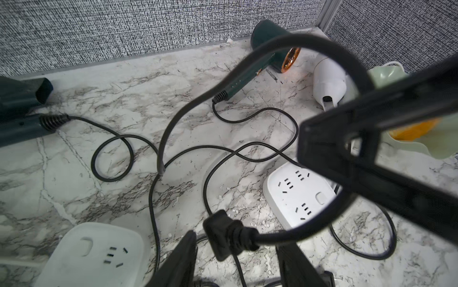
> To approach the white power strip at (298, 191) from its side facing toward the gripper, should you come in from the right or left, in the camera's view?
Left.
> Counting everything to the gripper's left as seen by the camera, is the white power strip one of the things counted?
No.
